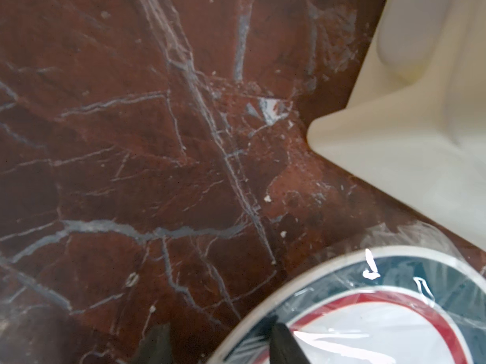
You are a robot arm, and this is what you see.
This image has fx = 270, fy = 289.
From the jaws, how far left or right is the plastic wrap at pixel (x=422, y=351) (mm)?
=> 90 to the right
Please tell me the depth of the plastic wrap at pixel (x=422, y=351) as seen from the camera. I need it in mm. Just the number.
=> 117
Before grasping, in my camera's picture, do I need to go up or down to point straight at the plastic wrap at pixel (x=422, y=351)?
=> down
